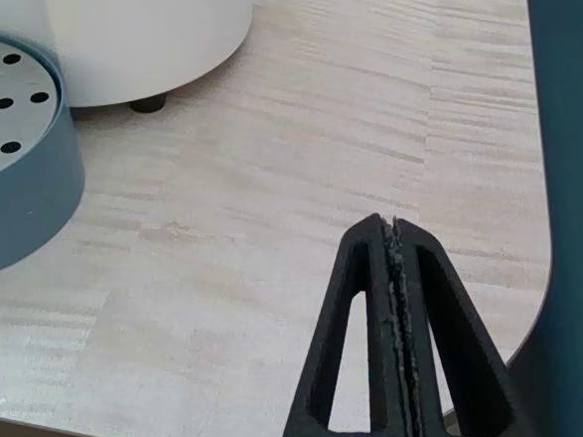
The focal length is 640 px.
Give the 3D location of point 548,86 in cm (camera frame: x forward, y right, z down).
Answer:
(90.8, 36.7, -18.7)

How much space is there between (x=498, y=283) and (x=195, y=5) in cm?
20.7

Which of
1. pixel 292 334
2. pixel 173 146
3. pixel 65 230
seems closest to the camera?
pixel 292 334

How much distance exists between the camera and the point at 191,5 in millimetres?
339

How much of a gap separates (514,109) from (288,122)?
0.132 meters

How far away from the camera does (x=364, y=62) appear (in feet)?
1.347

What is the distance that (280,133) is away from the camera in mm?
359

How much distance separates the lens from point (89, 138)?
35.1 cm

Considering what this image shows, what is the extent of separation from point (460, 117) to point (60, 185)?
0.718 feet

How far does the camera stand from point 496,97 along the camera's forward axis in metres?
0.381

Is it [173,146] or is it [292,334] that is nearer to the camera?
[292,334]

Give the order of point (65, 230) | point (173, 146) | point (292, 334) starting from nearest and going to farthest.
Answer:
point (292, 334) → point (65, 230) → point (173, 146)

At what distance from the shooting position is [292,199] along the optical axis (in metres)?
0.322

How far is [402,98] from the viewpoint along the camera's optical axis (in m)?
0.383

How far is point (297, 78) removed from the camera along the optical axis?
39.5cm

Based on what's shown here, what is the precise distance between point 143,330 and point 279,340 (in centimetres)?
5.6

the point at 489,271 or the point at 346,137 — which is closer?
the point at 489,271

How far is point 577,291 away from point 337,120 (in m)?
0.416

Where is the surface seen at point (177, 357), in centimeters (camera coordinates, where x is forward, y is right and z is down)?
(25.8, -4.6, 5.6)

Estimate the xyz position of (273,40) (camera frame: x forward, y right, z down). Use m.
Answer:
(0.426, -0.011, -0.114)

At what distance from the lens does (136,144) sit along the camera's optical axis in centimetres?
34.9

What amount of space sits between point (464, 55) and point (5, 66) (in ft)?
0.878

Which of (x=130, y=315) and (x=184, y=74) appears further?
(x=184, y=74)
